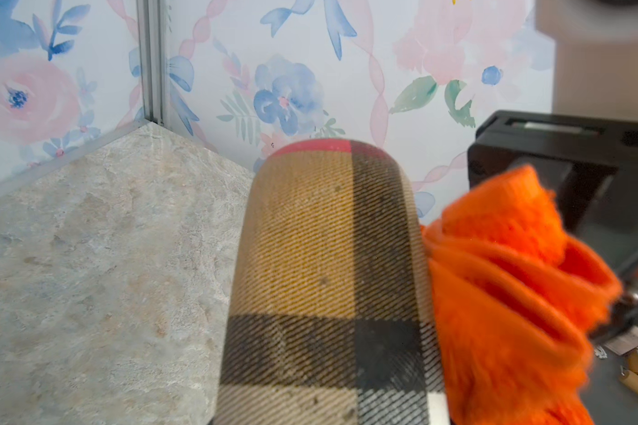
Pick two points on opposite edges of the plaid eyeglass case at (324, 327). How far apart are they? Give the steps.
Actual size ≈ 5.6 cm
Edges: (227, 328), (433, 326)
Size in pixels = √((433 − 227)² + (328 − 326)²) = 206 px
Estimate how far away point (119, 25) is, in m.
0.530
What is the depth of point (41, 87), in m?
0.456
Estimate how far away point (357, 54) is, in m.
0.540
